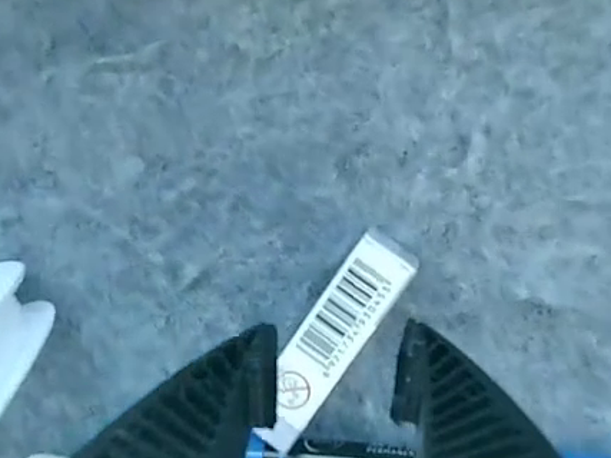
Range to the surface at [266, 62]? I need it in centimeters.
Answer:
17.3 cm
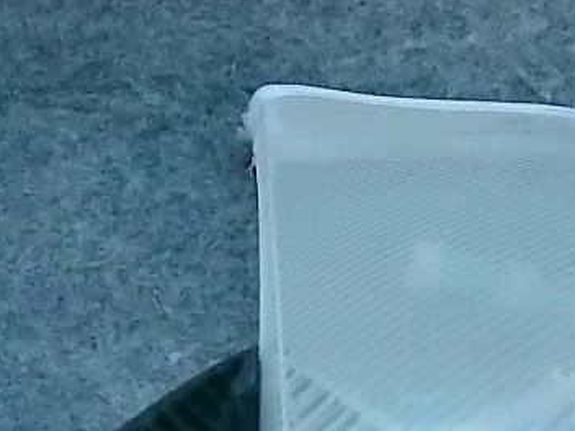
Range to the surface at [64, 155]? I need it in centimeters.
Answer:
27.9 cm
